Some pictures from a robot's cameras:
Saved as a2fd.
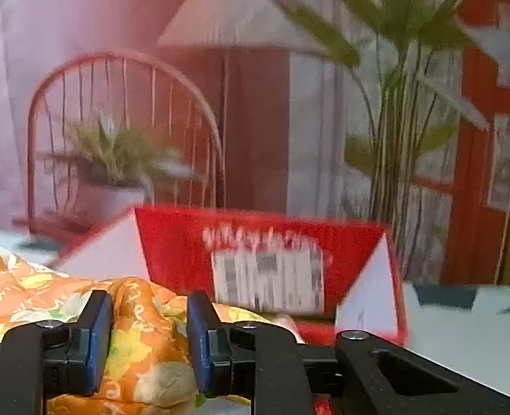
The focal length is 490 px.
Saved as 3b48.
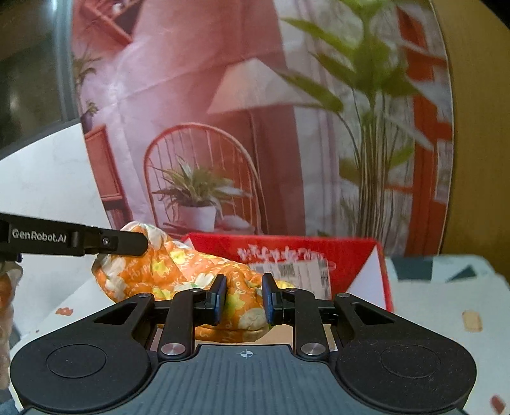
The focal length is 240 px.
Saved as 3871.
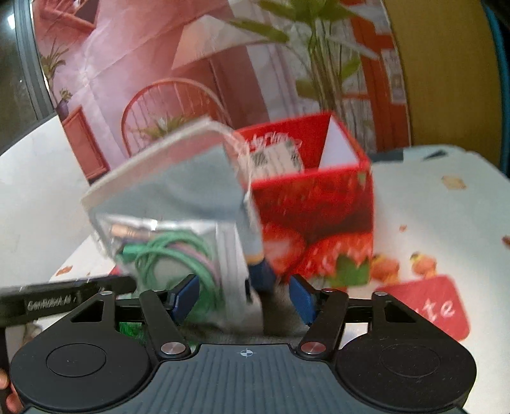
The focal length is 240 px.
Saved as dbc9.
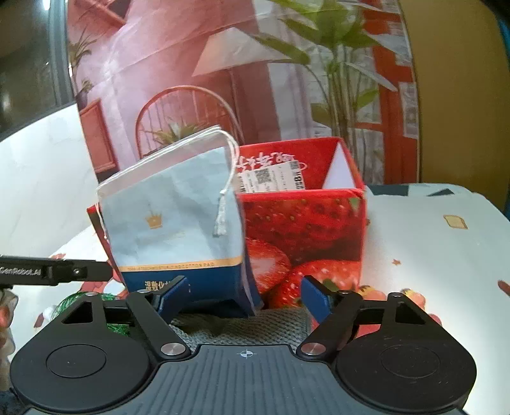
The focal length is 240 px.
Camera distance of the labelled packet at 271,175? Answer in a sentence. The labelled packet at 271,175 lies at roughly 15.8 inches from the camera.
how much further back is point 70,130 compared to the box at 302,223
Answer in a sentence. The camera's distance to point 70,130 is greater than its distance to the box at 302,223 by 30.1 inches.
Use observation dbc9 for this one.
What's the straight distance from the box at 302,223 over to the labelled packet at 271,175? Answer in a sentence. The distance from the box at 302,223 to the labelled packet at 271,175 is 9.5 inches.
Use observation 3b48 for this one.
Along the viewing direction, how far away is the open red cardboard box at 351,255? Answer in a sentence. Relative to the camera, the open red cardboard box at 351,255 sits at a depth of 12.5 inches.
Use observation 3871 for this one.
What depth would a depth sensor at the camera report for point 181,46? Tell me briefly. The distance between the lens and point 181,46 is 20.9 inches.
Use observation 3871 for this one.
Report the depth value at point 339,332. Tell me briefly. Looking through the camera, point 339,332 is about 2.5 inches away.
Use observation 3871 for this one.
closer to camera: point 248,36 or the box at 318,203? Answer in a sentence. Between point 248,36 and the box at 318,203, the one that comes first in depth is the box at 318,203.
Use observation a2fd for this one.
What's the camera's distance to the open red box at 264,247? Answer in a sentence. The open red box at 264,247 appears at a camera distance of 22.6 inches.
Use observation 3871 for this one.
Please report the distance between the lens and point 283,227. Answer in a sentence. Relative to the camera, point 283,227 sits at a depth of 7.7 inches.
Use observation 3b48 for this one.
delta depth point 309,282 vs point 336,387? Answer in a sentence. Seen from the camera, point 309,282 lies further off than point 336,387 by about 12.4 inches.
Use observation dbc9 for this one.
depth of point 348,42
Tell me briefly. The distance between the lens and point 348,42 is 17.2 inches.
